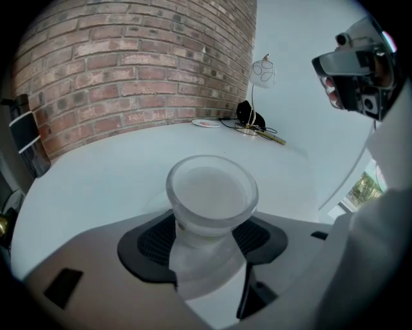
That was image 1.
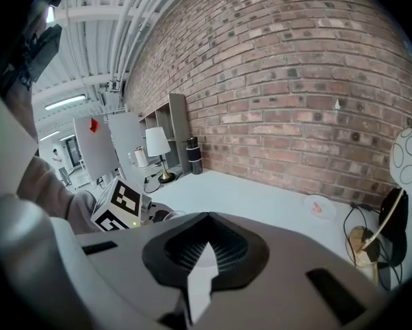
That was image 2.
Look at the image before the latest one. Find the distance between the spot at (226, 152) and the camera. ~280 millimetres.
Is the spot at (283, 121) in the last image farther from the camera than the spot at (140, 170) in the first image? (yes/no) Yes.
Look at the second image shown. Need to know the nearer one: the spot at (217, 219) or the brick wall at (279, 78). The spot at (217, 219).
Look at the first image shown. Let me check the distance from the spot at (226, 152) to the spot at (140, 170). ~225 millimetres.
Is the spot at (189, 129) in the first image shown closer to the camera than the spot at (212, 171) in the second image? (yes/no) Yes.
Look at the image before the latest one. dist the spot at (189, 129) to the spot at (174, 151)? ~188 millimetres.
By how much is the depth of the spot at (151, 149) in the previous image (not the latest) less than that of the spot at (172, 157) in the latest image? 721 millimetres.
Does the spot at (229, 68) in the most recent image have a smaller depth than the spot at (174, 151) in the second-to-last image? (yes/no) No.
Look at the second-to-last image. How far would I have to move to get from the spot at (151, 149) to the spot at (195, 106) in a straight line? ~373 millimetres.
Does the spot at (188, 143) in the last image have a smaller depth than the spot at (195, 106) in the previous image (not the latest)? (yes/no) No.
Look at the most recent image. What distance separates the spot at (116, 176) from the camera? ~143 millimetres.
